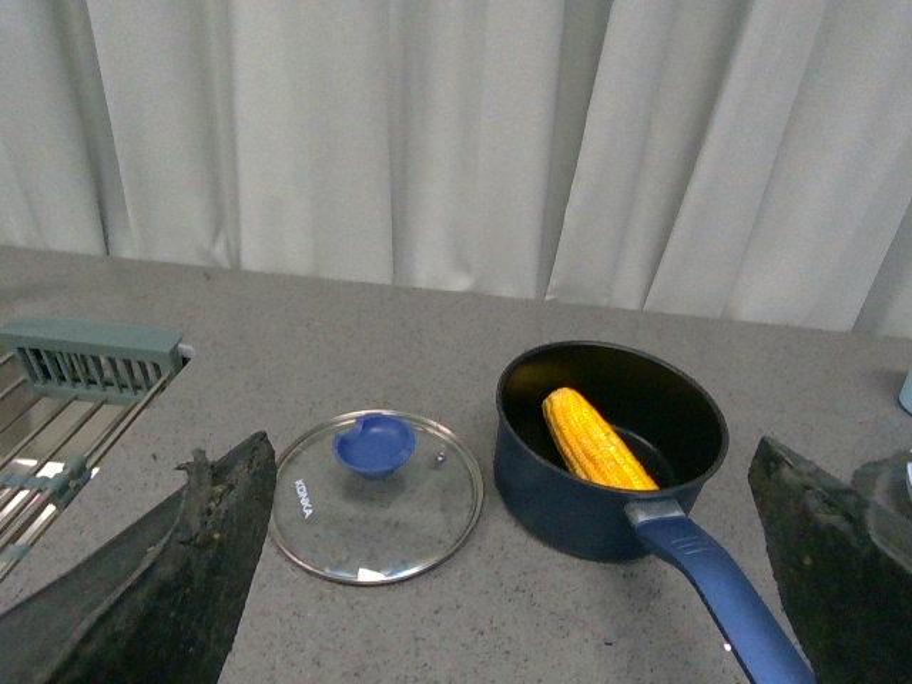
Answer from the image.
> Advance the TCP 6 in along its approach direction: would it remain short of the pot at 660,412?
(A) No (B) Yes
(B)
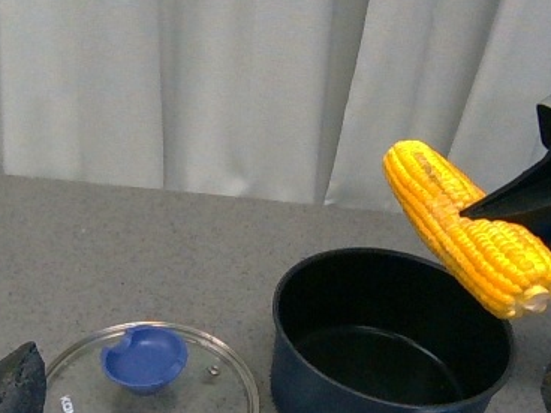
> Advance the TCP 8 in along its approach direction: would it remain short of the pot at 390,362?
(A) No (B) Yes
(B)
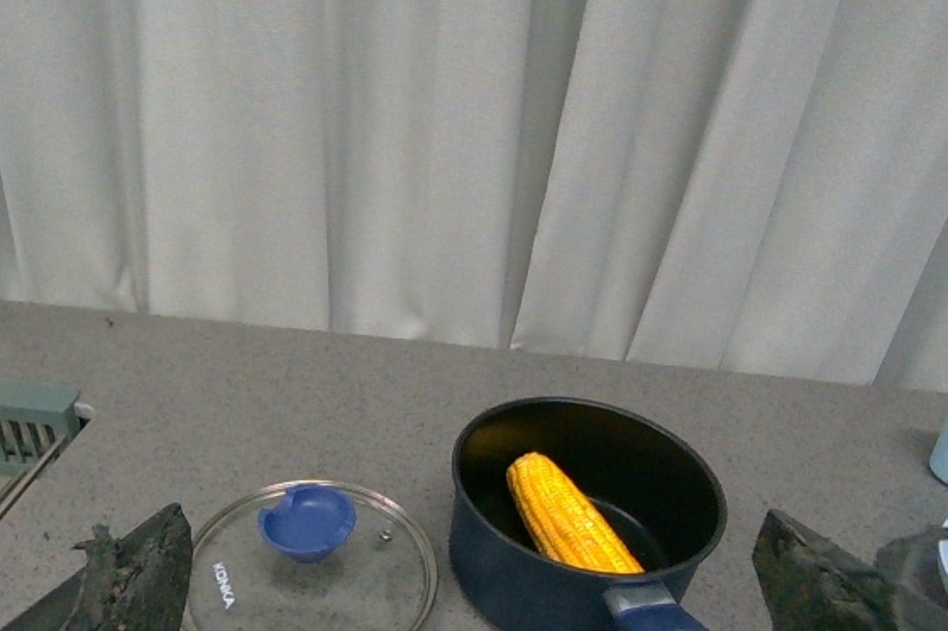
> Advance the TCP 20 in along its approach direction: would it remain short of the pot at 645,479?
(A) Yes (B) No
(B)
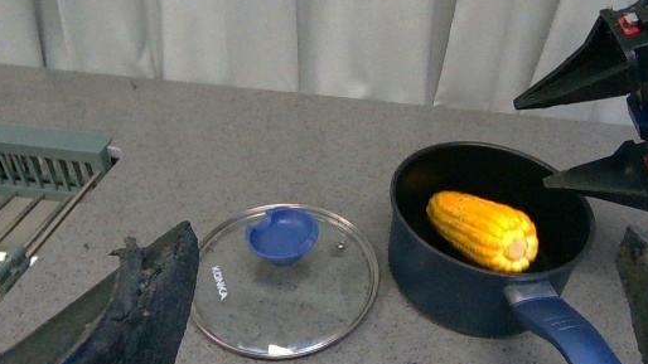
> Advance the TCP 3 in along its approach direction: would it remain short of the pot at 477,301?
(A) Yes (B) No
(A)
